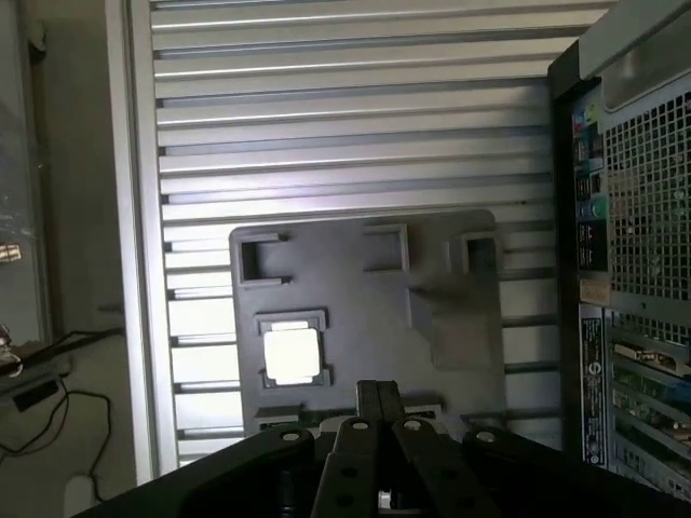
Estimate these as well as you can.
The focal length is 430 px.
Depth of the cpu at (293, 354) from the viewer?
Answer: Depth: 331 millimetres.
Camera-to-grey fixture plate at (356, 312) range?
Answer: Depth: 346 millimetres.
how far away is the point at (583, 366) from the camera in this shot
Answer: 331 millimetres or so.
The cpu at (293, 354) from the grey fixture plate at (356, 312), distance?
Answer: Estimated: 61 millimetres.
